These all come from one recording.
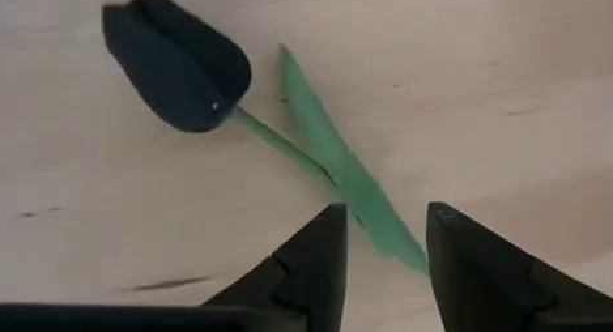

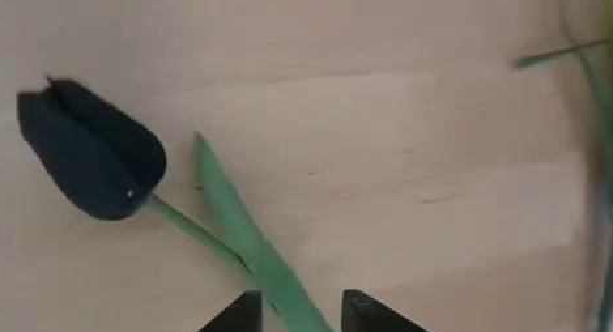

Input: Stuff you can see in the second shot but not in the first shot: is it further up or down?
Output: Up.
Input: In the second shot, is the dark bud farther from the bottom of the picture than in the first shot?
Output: No.
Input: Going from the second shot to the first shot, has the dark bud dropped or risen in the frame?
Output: Risen.
